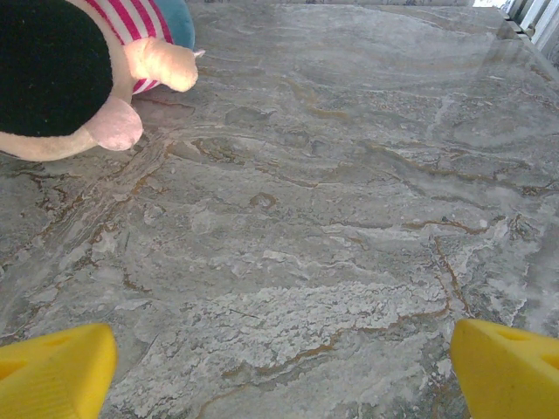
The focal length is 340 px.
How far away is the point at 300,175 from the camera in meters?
0.21

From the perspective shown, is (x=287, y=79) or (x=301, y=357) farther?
(x=287, y=79)

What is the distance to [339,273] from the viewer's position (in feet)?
0.56

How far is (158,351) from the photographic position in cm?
14.8

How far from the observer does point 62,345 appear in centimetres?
7.8

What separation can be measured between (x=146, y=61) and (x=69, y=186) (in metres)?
0.09

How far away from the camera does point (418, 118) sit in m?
0.24

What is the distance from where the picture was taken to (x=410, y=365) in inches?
5.71

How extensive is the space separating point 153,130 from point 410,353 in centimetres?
20.5

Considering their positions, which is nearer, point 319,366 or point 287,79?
point 319,366

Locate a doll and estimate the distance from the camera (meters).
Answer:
(149,61), 0.213 meters

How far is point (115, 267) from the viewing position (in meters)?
0.17

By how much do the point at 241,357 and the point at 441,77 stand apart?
0.26 meters

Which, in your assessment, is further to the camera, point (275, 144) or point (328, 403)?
point (275, 144)

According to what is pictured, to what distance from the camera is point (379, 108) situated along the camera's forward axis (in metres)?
0.25

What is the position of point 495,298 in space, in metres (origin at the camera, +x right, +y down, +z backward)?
(0.104, 0.043, -0.163)

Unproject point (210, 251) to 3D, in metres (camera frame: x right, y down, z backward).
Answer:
(-0.036, 0.022, -0.178)

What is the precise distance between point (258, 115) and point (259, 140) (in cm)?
2.6
